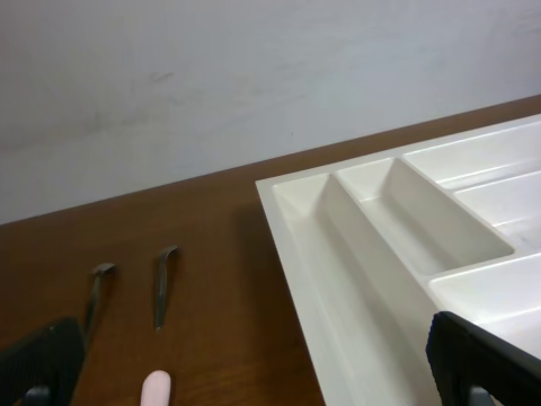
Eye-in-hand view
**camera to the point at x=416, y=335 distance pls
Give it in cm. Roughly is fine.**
about 28 cm

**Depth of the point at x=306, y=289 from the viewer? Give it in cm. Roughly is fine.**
about 29 cm

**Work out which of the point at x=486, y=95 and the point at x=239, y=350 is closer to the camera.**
the point at x=239, y=350

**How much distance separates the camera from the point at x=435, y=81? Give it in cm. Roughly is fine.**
about 63 cm

